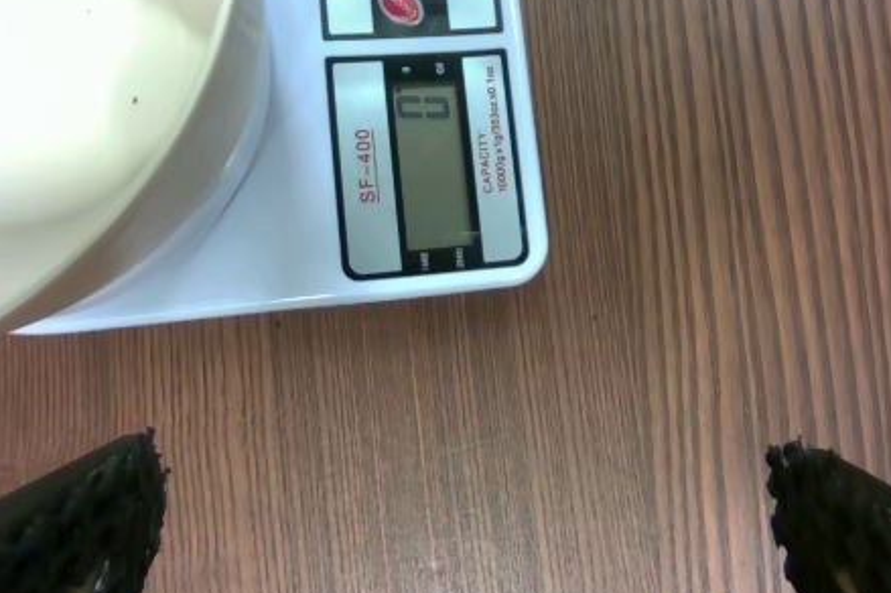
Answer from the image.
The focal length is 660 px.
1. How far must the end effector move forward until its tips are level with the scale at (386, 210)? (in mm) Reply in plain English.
Counting only the direction the gripper points, the scale at (386, 210) is ahead of the jaw tips by 112 mm.
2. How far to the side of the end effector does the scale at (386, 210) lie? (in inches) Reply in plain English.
The lateral move that lines the hand up with the scale at (386, 210) is 1.2 in to the left.
